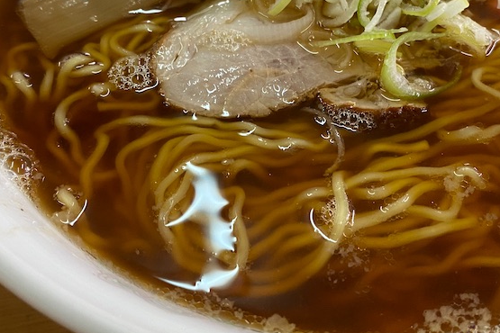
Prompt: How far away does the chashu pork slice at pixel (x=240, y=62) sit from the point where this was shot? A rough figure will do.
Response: Around 18 cm.

